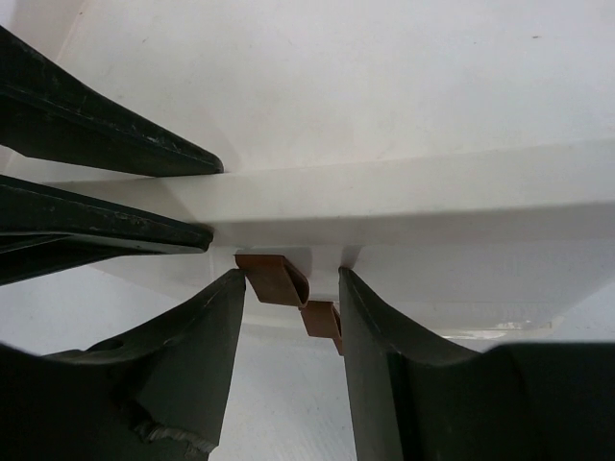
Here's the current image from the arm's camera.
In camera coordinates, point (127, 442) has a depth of 60 mm.
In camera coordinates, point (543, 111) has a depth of 98 mm.
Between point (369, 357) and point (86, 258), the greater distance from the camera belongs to point (86, 258).
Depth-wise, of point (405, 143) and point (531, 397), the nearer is point (531, 397).
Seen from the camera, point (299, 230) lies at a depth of 112 mm.
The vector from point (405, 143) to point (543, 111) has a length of 36 mm.
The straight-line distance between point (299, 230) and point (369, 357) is 43 mm.
